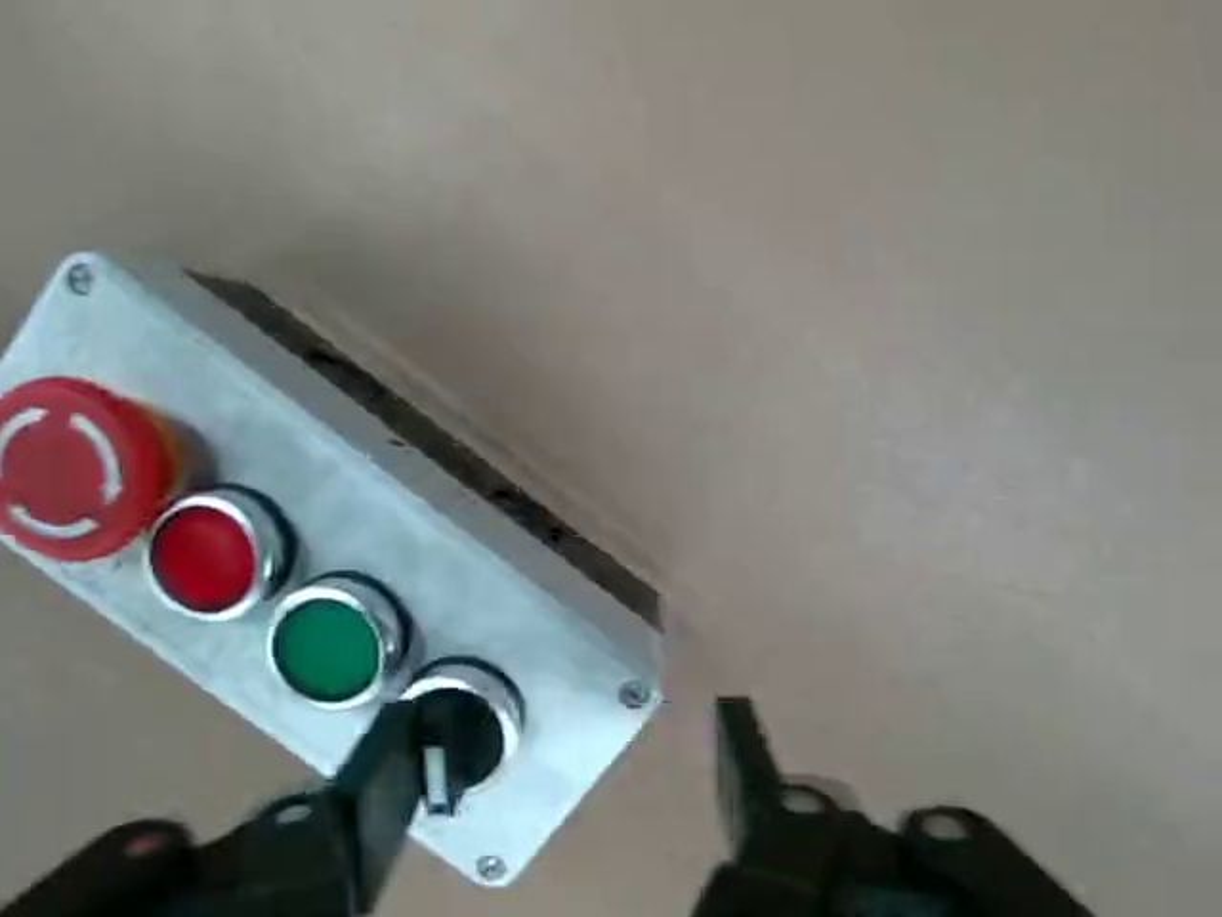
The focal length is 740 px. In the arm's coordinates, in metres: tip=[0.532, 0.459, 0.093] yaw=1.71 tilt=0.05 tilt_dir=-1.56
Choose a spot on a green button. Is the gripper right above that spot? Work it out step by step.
Green button: at (325, 644)
Spot straight below the gripper: (578, 696)
Error right in the image ≈ -0.052 m
Error up in the image ≈ 0.015 m
Image right, in the arm's axes = (cos(yaw), sin(yaw)) = (cos(1.71), sin(1.71)) = (-0.139, 0.990)
Image up, in the arm's axes = (-sin(yaw), cos(yaw)) = (-0.990, -0.139)
Move = error right × image right + error up × image up = -0.052 × (-0.139, 0.990) + 0.015 × (-0.990, -0.139) = (-0.008, -0.054) m
Goal = tip + move = (0.532, 0.459) + (-0.008, -0.054) = (0.524, 0.405) m
Length of the move = √((-0.008)² + (-0.054)²) = 0.055 m
Lined up (within 0.02 m)? 0.055 ≥ 0.02, so no
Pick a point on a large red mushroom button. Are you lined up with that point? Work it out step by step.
Large red mushroom button: at (86, 457)
Spot straight below the gripper: (578, 696)
Error right in the image ≈ -0.095 m
Error up in the image ≈ 0.057 m
Image right, in the arm's axes = (cos(yaw), sin(yaw)) = (cos(1.71), sin(1.71)) = (-0.139, 0.990)
Image up, in the arm's axes = (-sin(yaw), cos(yaw)) = (-0.990, -0.139)
Move = error right × image right + error up × image up = -0.095 × (-0.139, 0.990) + 0.057 × (-0.990, -0.139) = (-0.043, -0.102) m
Goal = tip + move = (0.532, 0.459) + (-0.043, -0.102) = (0.489, 0.357) m
Length of the move = √((-0.043)² + (-0.102)²) = 0.111 m
Lined up (within 0.02 m)? 0.111 ≥ 0.02, so no
